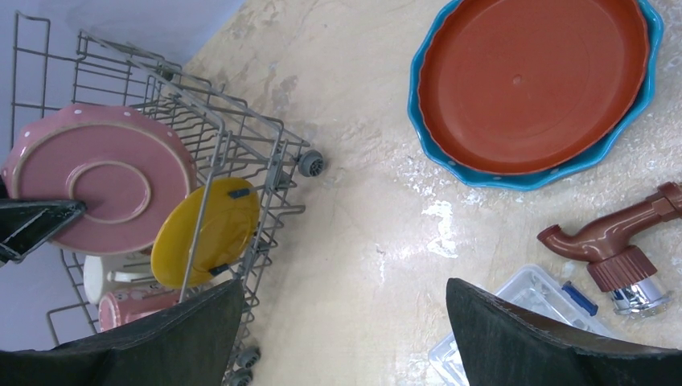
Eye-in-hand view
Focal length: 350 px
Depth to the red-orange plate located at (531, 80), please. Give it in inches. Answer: Its depth is about 11.8 inches.
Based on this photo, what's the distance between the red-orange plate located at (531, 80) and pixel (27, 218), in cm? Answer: My estimate is 51.8 centimetres.
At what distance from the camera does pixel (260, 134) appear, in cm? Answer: 54.8 centimetres, roughly.
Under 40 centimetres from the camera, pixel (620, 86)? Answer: Yes.
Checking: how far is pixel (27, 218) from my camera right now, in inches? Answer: Estimated at 14.4 inches.
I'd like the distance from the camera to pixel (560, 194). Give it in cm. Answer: About 29.5 centimetres.
